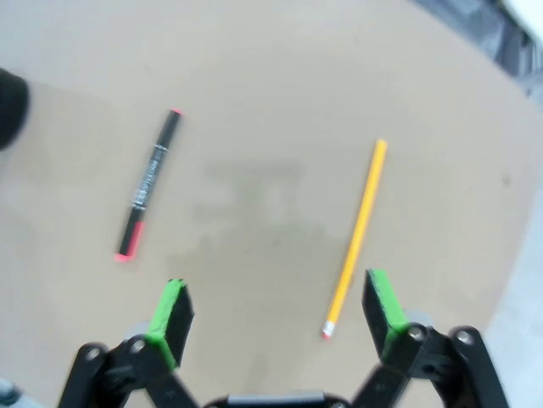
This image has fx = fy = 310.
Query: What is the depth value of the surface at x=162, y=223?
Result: about 0.244 m
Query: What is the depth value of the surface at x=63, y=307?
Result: about 0.234 m
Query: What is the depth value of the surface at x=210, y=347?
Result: about 0.256 m
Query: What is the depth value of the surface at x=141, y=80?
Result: about 0.233 m
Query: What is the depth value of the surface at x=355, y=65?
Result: about 0.259 m
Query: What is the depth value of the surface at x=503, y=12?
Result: about 1.212 m
